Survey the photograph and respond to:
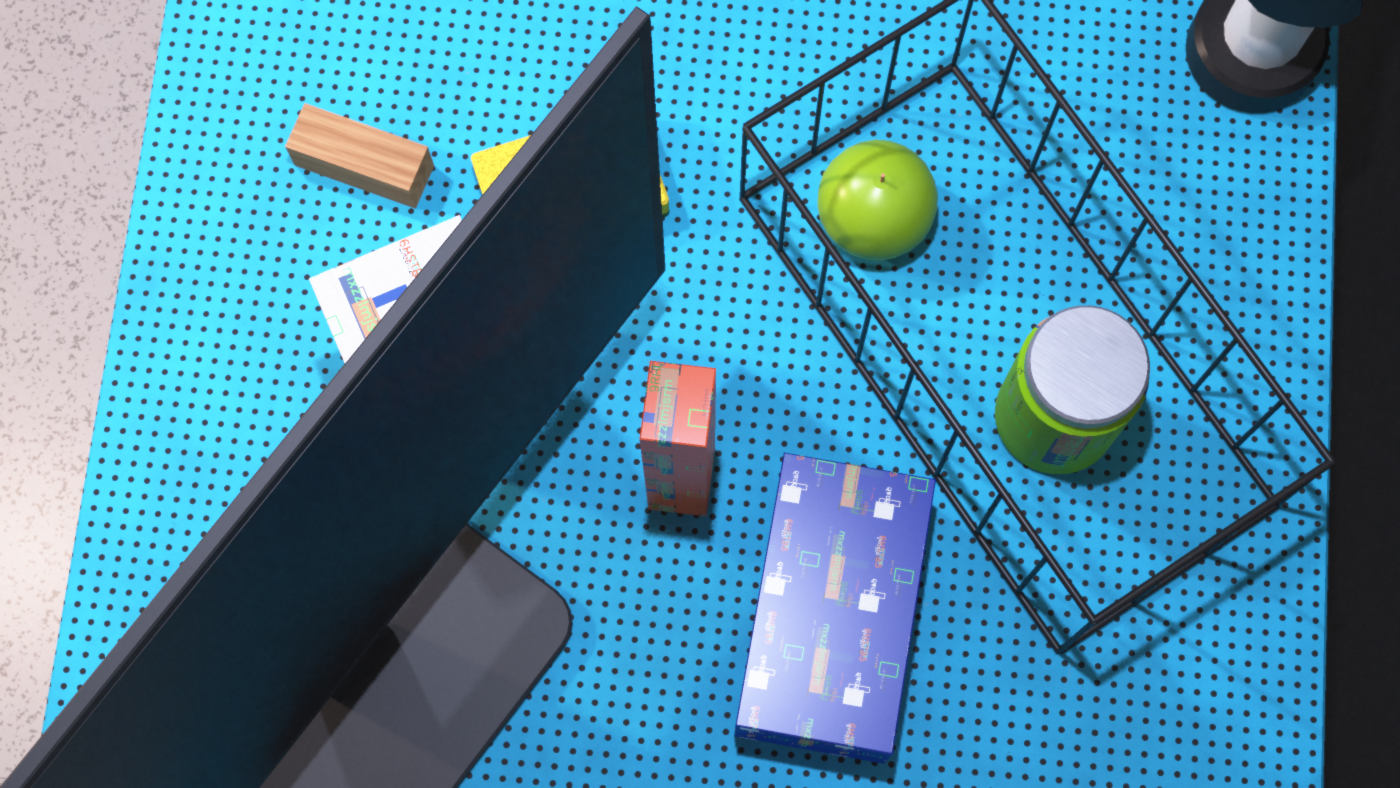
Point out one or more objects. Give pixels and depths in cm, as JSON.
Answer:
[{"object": "jar", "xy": [1072, 389], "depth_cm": 126.6}]

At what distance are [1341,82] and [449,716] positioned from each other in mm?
949

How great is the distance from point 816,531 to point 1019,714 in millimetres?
178

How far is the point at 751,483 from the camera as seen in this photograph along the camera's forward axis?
1.385m

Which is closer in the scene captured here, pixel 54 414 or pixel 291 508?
pixel 291 508

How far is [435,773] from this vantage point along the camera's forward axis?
4.360ft

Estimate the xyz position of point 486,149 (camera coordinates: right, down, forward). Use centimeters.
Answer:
(-14.1, -16.1, 141.7)

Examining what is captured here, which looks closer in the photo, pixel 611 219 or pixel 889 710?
pixel 611 219

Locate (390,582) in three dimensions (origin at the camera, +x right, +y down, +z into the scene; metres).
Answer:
(-0.175, 0.107, 1.213)

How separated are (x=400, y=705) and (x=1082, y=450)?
0.451 m

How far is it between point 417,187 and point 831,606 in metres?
0.394

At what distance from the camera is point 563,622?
4.437 feet

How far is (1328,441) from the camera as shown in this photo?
4.565ft

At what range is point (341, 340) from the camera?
4.029 ft

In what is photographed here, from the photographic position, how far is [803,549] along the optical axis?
1308mm

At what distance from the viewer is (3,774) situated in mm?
2125

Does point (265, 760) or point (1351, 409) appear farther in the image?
point (1351, 409)

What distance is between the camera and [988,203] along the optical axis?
1.433m
